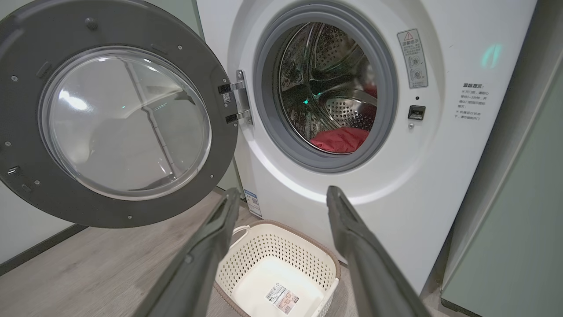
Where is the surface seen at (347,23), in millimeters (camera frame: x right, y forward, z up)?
(106, 333, 214)

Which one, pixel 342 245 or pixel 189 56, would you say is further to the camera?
pixel 189 56

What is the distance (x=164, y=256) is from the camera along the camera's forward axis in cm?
77.5

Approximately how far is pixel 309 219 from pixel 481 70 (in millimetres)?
495

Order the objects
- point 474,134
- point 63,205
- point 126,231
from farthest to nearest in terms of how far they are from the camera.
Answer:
point 126,231 → point 63,205 → point 474,134

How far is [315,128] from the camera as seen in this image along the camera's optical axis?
2.585 feet

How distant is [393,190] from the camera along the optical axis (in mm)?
409

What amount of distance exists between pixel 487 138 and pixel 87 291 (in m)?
1.107

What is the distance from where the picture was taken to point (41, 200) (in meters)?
0.365

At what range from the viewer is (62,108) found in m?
0.344

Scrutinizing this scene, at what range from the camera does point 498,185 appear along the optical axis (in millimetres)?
304

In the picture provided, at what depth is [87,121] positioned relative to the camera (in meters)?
0.371

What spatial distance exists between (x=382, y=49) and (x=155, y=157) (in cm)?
47.9

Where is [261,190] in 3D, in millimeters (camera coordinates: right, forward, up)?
(-62, 719, -103)

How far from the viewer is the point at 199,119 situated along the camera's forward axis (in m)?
0.501

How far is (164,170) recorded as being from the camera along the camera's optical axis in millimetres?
481

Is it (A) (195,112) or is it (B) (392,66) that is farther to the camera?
(A) (195,112)

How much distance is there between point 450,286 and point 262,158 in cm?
52.9

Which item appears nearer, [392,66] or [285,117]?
[392,66]

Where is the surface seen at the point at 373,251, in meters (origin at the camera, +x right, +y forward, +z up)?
(0.030, 0.069, -0.030)

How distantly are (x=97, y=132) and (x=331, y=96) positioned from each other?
26.77 inches

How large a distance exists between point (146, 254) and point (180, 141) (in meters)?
0.568

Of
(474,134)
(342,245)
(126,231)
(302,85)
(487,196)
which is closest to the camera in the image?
(342,245)
